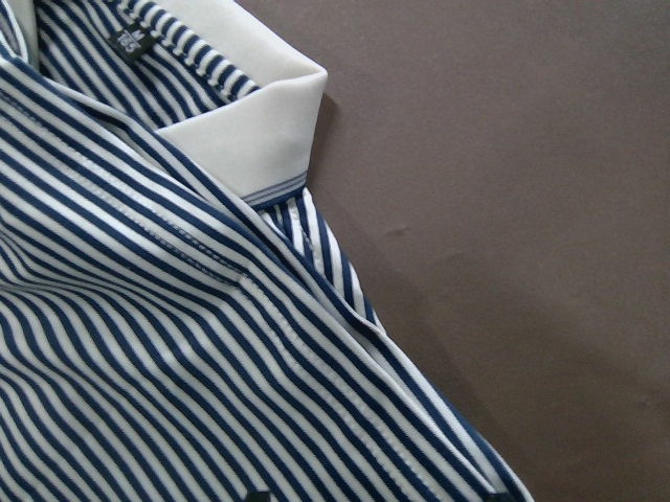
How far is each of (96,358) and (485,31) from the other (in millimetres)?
179

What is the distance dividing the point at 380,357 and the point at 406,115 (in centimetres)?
8.5

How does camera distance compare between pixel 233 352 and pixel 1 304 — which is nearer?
pixel 233 352

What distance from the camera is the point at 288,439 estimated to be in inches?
6.22

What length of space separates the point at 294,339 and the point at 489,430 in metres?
0.068

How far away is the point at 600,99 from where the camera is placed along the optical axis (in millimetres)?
160

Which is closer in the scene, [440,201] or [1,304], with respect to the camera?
[440,201]

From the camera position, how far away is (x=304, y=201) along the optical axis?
172 mm

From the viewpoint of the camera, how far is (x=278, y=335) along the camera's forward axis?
0.526ft

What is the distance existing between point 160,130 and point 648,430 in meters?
0.189

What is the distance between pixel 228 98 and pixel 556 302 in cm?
13.3

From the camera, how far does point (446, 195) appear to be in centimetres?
16.5

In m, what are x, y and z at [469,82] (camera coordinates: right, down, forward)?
(0.047, -0.059, 0.169)

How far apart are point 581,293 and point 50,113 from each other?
0.190 m

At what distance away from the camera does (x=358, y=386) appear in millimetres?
154

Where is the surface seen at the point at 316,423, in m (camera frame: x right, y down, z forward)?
(-0.006, 0.056, 0.157)

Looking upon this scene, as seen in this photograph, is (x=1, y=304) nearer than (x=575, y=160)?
No

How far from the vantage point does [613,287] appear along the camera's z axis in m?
0.151

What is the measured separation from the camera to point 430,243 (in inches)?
6.45

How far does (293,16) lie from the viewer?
186mm

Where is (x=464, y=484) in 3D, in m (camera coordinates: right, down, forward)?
(0.038, 0.069, 0.142)
